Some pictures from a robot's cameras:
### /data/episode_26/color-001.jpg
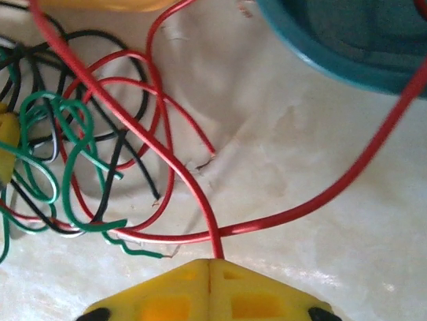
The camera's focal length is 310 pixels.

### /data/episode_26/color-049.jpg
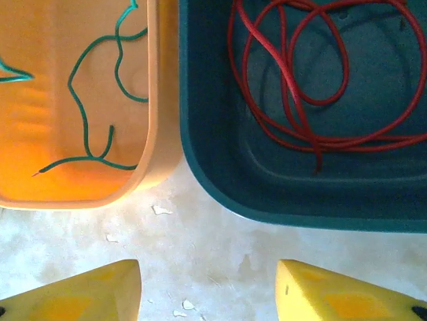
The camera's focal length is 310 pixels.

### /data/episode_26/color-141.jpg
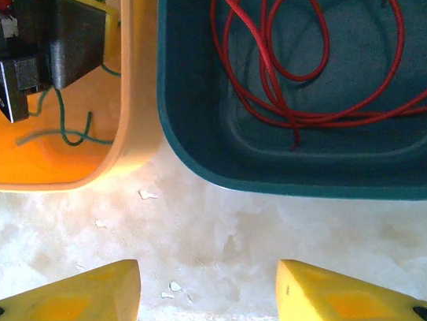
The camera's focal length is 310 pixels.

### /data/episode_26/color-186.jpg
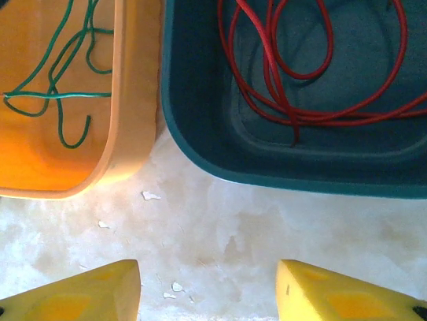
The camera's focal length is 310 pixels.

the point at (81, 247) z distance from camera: 26.5 cm
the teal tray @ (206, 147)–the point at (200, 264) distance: 9.2 cm
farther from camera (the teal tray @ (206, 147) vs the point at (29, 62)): The point at (29, 62)
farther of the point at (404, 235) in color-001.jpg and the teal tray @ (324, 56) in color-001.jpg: The point at (404, 235) in color-001.jpg
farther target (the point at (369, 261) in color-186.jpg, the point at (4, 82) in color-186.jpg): The point at (4, 82) in color-186.jpg
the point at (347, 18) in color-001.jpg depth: 13.7 cm
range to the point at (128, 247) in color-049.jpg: 24.6 cm
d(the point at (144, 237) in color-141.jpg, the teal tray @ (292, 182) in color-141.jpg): 13.9 cm
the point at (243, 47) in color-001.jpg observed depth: 15.3 cm
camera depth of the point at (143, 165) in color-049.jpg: 16.7 cm
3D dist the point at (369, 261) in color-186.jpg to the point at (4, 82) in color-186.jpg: 30.6 cm
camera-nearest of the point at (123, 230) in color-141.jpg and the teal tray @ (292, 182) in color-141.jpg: The teal tray @ (292, 182) in color-141.jpg
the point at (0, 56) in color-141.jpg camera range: 14.8 cm
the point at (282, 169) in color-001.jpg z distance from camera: 15.4 cm
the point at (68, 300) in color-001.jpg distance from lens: 20.0 cm
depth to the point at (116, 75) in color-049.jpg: 25.4 cm
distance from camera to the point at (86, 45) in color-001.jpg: 17.6 cm
